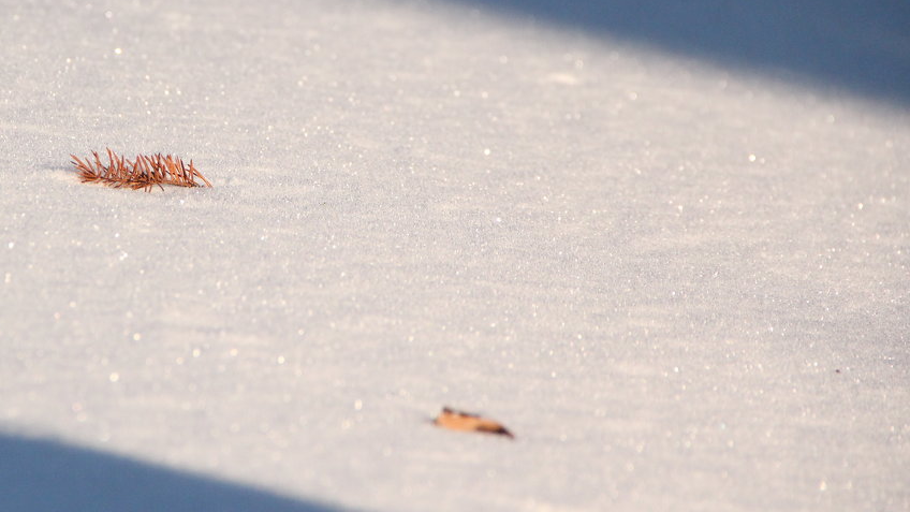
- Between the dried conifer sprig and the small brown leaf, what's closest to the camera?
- the small brown leaf
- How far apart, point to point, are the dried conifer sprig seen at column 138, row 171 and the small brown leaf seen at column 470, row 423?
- 216 millimeters
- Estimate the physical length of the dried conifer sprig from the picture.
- 63 millimeters
